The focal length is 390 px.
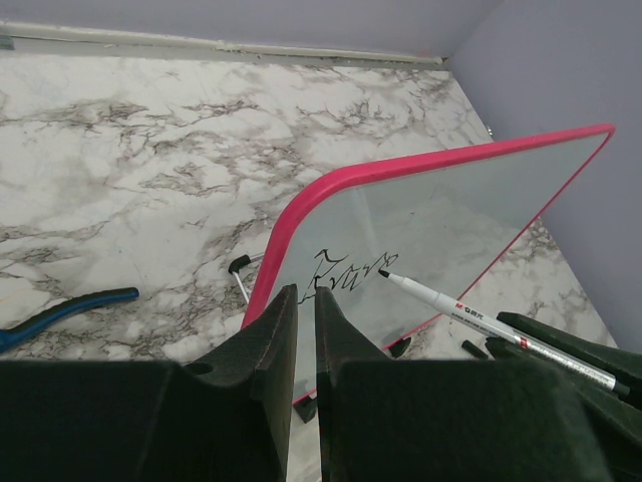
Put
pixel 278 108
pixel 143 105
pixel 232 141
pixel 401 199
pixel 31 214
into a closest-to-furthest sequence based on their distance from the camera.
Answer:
pixel 401 199 → pixel 31 214 → pixel 143 105 → pixel 232 141 → pixel 278 108

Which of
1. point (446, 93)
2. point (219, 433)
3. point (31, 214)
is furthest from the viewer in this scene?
point (446, 93)

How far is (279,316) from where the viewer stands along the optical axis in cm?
11.2

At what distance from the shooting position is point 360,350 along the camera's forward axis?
0.087 meters

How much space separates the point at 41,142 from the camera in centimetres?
36.5

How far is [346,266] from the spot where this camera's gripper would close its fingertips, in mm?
45

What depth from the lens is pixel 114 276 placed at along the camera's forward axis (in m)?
0.349

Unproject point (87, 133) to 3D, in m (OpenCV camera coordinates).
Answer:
(-0.238, -0.113, 0.391)

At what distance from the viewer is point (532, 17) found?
744 mm

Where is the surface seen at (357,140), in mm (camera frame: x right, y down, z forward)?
(50, -160, 597)

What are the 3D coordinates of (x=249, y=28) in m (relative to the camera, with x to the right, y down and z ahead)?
(-0.105, -0.304, 0.547)

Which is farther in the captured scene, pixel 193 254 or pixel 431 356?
pixel 431 356

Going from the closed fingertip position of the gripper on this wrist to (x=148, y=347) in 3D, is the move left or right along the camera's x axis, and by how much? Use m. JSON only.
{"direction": "left", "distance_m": 0.146}

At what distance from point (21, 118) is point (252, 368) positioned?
421mm

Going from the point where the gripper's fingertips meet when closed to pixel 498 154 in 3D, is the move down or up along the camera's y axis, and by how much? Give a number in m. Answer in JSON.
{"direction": "up", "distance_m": 0.067}

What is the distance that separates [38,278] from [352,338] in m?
0.331

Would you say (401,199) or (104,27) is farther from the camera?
(104,27)

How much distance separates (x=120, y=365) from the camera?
0.111 feet

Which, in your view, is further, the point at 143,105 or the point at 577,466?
the point at 143,105

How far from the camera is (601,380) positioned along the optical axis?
0.194 m

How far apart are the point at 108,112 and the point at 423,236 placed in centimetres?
36.7

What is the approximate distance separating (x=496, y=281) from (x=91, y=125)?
23.19 inches

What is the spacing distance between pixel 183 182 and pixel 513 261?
0.548 meters

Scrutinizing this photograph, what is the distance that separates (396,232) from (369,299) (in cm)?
6.5

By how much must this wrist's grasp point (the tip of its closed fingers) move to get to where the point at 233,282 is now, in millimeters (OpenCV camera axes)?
(-87, 19, 254)

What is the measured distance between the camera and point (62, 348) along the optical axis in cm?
30.8

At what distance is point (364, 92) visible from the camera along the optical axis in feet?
2.155
